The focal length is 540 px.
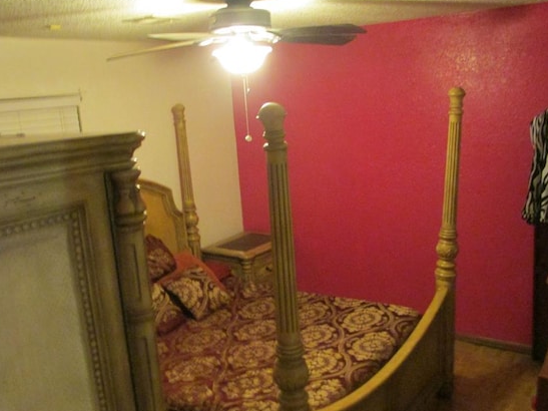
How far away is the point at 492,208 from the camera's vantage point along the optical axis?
3.63 meters

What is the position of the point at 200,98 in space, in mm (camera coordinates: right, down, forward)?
(-581, -847, 4310)

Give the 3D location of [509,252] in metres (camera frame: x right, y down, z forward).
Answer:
(1.58, 0.31, 3.63)

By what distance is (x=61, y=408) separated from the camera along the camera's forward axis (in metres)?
0.93

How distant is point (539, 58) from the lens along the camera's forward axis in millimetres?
3312

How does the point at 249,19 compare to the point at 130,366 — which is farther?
the point at 249,19

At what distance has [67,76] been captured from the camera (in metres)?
3.36

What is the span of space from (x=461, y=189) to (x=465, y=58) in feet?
2.85

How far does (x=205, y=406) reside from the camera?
2.32 meters

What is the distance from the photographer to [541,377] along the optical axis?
1716 mm

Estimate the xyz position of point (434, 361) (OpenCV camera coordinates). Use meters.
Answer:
(0.92, 0.89, 3.07)

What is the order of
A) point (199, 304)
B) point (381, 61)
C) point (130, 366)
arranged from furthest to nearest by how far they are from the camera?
1. point (381, 61)
2. point (199, 304)
3. point (130, 366)

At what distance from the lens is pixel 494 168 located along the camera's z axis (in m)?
3.58

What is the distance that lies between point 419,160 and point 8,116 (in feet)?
8.72

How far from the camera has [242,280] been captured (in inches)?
158

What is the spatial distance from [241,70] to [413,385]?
5.91ft

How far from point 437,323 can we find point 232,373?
1.23m

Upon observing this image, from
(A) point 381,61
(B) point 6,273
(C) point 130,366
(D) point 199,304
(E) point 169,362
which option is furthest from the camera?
(A) point 381,61

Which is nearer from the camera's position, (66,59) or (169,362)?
(169,362)

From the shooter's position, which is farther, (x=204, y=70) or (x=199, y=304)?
(x=204, y=70)

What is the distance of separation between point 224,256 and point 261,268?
0.30 m

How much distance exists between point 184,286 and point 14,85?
152 cm

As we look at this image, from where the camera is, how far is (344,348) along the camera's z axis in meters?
2.74
